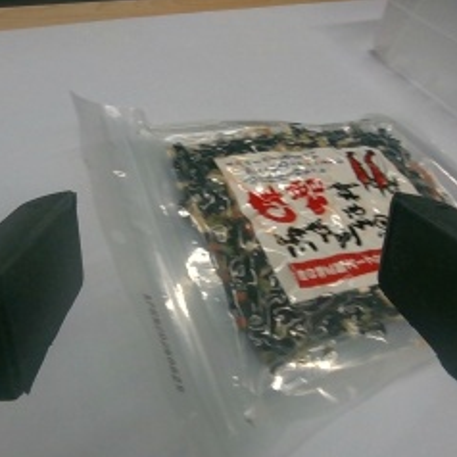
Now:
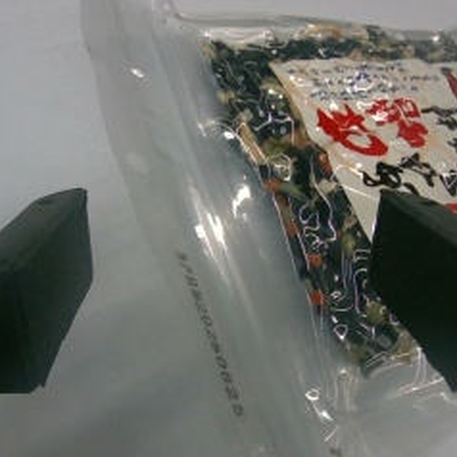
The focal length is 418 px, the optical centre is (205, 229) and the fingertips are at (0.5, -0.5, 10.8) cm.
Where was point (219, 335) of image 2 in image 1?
[171, 345]
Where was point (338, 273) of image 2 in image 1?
[256, 305]
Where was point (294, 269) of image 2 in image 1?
[226, 303]
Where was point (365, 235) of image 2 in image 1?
[277, 278]
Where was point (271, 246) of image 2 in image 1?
[210, 289]
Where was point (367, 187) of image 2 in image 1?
[279, 245]
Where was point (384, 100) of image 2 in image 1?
[298, 181]
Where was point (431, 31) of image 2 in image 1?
[343, 123]
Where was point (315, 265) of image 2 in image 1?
[241, 300]
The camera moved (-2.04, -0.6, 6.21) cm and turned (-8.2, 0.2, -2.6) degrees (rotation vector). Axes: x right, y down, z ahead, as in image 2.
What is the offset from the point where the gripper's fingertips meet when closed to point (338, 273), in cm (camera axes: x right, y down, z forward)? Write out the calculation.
Match in image 1: (256, 305)
Lens distortion: small
With the camera's turn undone = (256, 305) rotated by (8.2, -0.2, 2.6) degrees = (252, 247)
Parallax in x = 252 - 338 = -86 px
Pixels from centre = 252 - 205 = 47 px
Depth = (focal length · move right - pixels from centre · move ahead) / parallax = (418 · (-2.04) - 47 · 6.21) / (-86) = (-852.72 - 291.87) / (-86) = -1144.59 / (-86) = 13.3 cm
Right of the camera = (x - centre x) · depth / focal length = (338 - 205) · 13.3 / 418 = 4.2 cm
Down from the camera = (y - centre y) · depth / focal length = (273 - 229) · 13.3 / 418 = 1.4 cm
From the fingertips = (right, down, depth) - fingertips = (4.2, 1.4, 13.3) - (0.5, -0.5, 10.8) = (3.7, 1.9, 2.5) cm
Between the fingers? no
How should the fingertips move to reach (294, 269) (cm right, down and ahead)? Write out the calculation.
Match in image 1: (226, 303)
Lens distortion: small
With the camera's turn undone = (226, 303) rotated by (8.2, -0.2, 2.6) degrees = (222, 243)
Parallax in x = 222 - 294 = -72 px
Pixels from centre = 222 - 205 = 17 px
Depth = (focal length · move right - pixels from centre · move ahead) / parallax = (418 · (-2.04) - 17 · 6.21) / (-72) = (-852.72 - 105.57) / (-72) = -958.29 / (-72) = 13.3 cm
Right of the camera = (x - centre x) · depth / focal length = (294 - 205) · 13.3 / 418 = 2.8 cm
Down from the camera = (y - centre y) · depth / focal length = (269 - 229) · 13.3 / 418 = 1.3 cm
From the fingertips = (right, down, depth) - fingertips = (2.8, 1.3, 13.3) - (0.5, -0.5, 10.8) = (2.3, 1.8, 2.5) cm
Between the fingers? no
